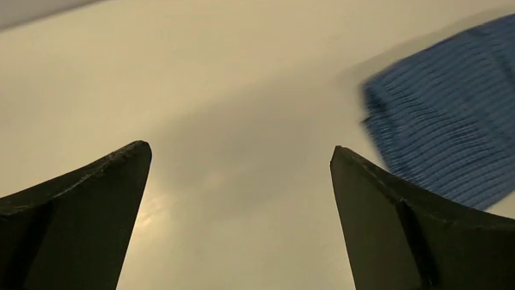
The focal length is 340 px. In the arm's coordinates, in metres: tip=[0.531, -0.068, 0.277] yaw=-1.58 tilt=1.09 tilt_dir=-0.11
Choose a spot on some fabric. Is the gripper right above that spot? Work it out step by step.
Fabric: at (446, 123)
Going straight down, the gripper lands at: (208, 170)
Error right in the image ≈ 0.292 m
Error up in the image ≈ 0.061 m
Image right, in the arm's axes = (cos(yaw), sin(yaw)) = (cos(-1.58), sin(-1.58)) = (-0.009, -1.000)
Image up, in the arm's axes = (-sin(yaw), cos(yaw)) = (1.000, -0.009)
Move = error right · image right + error up · image up = 0.292 · (-0.009, -1.000) + 0.061 · (1.000, -0.009) = (0.058, -0.293) m
New position = tip + move = (0.531, -0.068) + (0.058, -0.293) = (0.589, -0.361) m
Length of the move = √(0.058² + (-0.293)²) = 0.299 m
Lined up (within 0.02 m)? 0.299 ≥ 0.02, so no
